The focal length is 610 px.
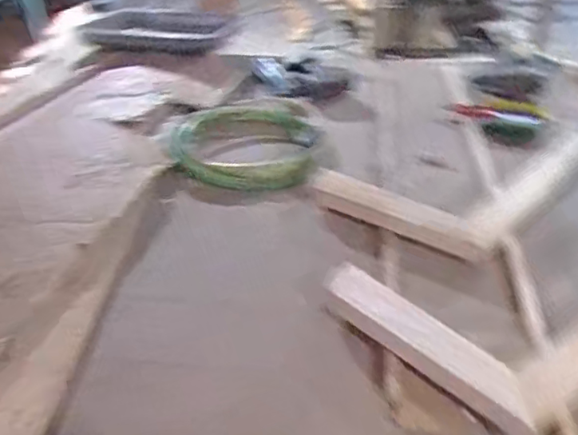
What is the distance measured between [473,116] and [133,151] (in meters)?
0.686

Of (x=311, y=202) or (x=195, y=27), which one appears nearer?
(x=311, y=202)

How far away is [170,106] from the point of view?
1.282m

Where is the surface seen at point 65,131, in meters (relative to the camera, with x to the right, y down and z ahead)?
(-0.430, -0.165, 1.167)

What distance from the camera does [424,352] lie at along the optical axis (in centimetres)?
72.3

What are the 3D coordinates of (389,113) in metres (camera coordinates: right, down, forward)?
(0.249, -0.259, 1.507)

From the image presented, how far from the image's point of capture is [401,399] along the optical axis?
2.219 ft

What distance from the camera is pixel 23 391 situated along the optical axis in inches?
26.75

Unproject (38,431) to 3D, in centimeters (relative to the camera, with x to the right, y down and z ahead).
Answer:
(-27.0, 23.1, 65.4)

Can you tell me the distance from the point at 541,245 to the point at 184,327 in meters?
0.559

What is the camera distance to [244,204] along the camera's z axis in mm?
1062

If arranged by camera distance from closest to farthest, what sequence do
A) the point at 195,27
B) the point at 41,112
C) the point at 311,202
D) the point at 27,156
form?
1. the point at 311,202
2. the point at 27,156
3. the point at 41,112
4. the point at 195,27

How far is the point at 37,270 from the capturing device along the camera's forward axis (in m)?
0.858

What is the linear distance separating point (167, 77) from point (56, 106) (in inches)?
9.97

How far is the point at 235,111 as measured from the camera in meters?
1.290

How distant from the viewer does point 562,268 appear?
0.927m

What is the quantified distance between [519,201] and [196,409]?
625 mm

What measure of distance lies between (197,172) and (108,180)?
15.8cm

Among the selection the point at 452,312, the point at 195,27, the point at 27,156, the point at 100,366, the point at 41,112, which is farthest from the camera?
the point at 195,27

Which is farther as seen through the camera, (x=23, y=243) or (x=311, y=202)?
(x=311, y=202)

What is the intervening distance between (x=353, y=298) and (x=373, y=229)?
0.199 meters

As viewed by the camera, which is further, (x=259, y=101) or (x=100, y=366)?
(x=259, y=101)

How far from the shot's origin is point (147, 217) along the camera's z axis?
103.0 cm
